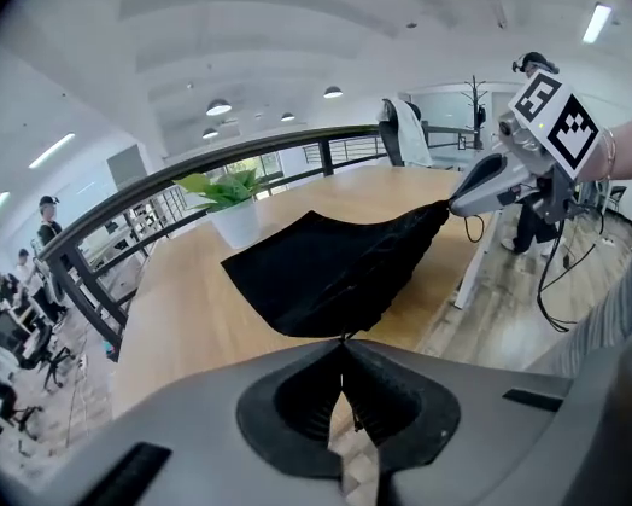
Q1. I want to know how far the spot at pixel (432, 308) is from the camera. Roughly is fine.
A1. About 17 cm

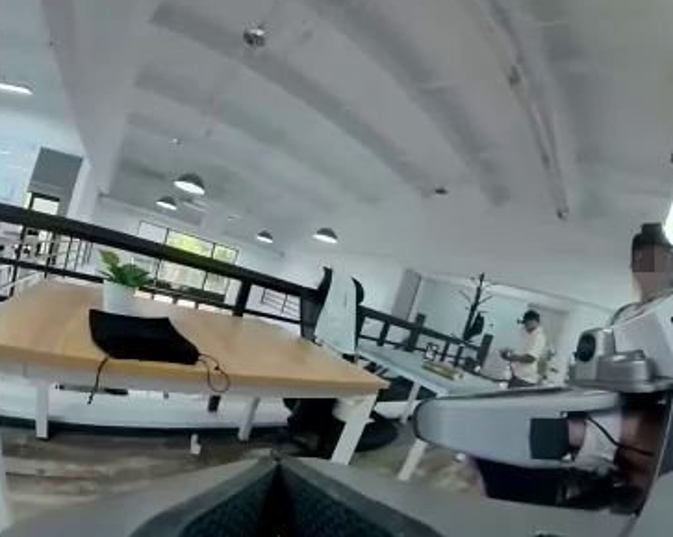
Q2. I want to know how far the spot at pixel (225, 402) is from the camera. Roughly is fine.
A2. About 163 cm

